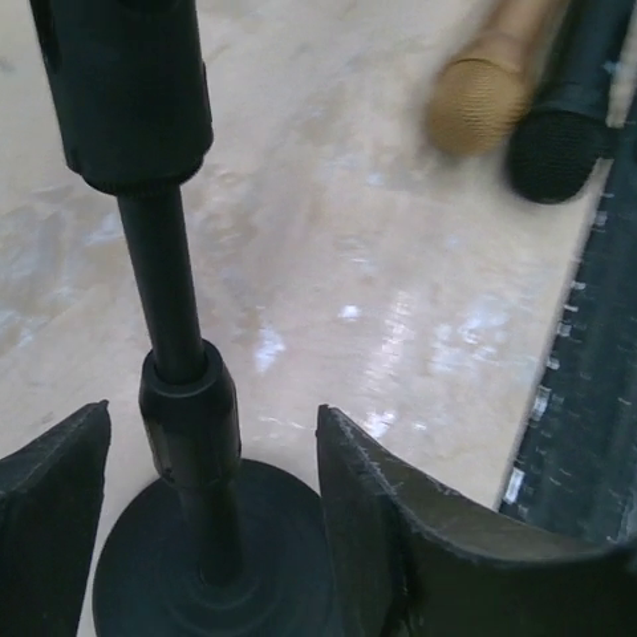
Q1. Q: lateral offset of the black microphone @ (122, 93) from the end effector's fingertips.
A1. Left: 0.8 cm.

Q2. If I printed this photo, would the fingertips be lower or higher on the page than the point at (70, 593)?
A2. Higher.

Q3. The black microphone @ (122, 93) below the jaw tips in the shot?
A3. No.

